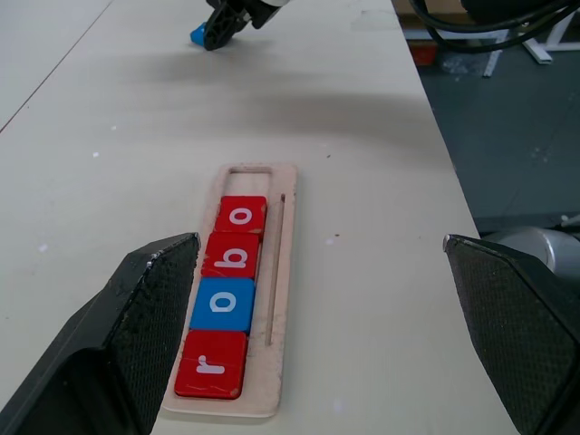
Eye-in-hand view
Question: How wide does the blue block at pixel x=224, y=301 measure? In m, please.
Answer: 0.032 m

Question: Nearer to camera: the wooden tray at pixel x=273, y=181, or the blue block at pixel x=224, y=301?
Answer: The blue block

